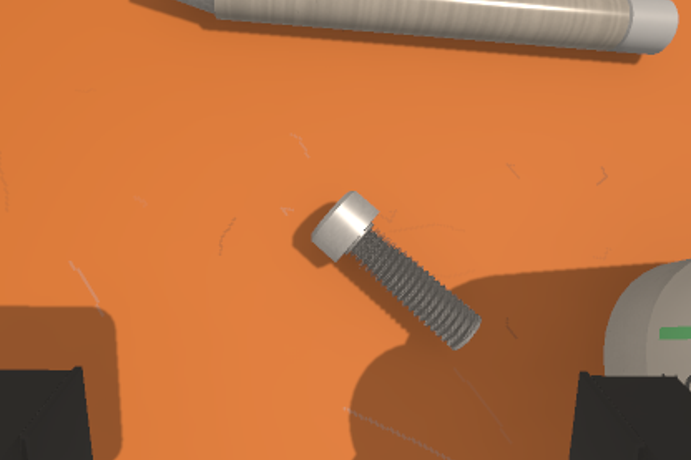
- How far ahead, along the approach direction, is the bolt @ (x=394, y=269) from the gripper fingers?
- Roughly 3.4 cm.
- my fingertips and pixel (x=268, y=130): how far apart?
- About 7.4 cm straight-line.
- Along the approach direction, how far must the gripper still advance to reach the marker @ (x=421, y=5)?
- 6.9 cm.
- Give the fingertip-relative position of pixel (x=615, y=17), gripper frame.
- You'd move 7.6 cm to the right, 6.7 cm up and 7.3 cm forward.
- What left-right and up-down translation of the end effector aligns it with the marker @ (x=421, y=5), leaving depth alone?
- Correction is 2.4 cm to the right and 7.0 cm up.
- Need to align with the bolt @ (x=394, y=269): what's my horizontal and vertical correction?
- You'd go 1.4 cm to the right and 1.2 cm up.
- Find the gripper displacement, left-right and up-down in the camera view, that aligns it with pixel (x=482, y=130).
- 4.1 cm to the right and 3.8 cm up should do it.
